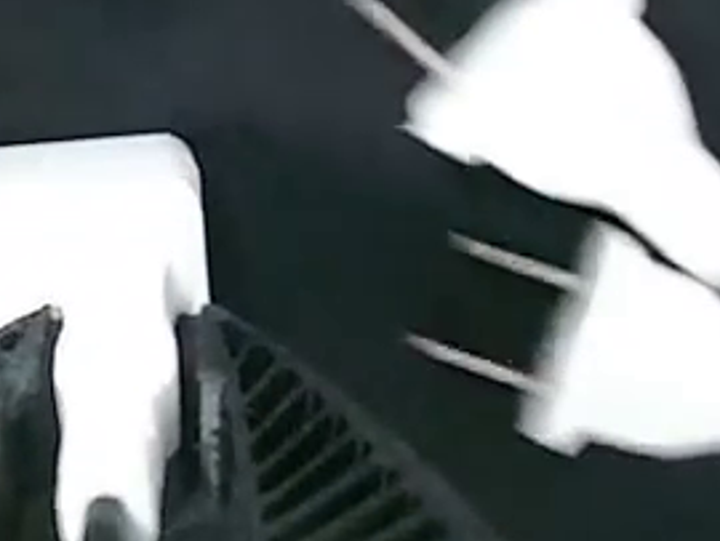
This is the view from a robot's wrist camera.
Point <374, 235> is how far from the camera? [inches] No need to be exact. Use a full sentence.
Answer: In camera coordinates, point <374, 235> has a depth of 5 in.
How far would I have to move to get from point <374, 235> to point <564, 46> in a straight line? [inches] No need to be exact. Use a full sentence.
Answer: Point <564, 46> lies at a distance from point <374, 235> of about 1 in.
How far is point <436, 1> from where the picture was taken? [inches] No need to be exact. Use a full sentence.
Answer: Measured from the camera, point <436, 1> is 5 in away.
How far does the camera sit from point <14, 417>? [inches] No need to be exact. Use a full sentence.
Answer: The depth of point <14, 417> is 4 in.
is the camera less than 2 in away from point <564, 46>
Answer yes or no.
Answer: No
Can you tell how far point <601, 345> is from the camera? [inches] No need to be exact. Use a full sentence.
Answer: Point <601, 345> has a depth from the camera of 5 in.
For this image, determine the depth of point <516, 283>. [inches] No need to be exact. Use a full sentence.
Answer: In this image, the depth of point <516, 283> is roughly 6 in.
Point <484, 174> — depth? [inches] No need to be exact. Use a full sentence.
Answer: Point <484, 174> lies at roughly 5 in from the camera.
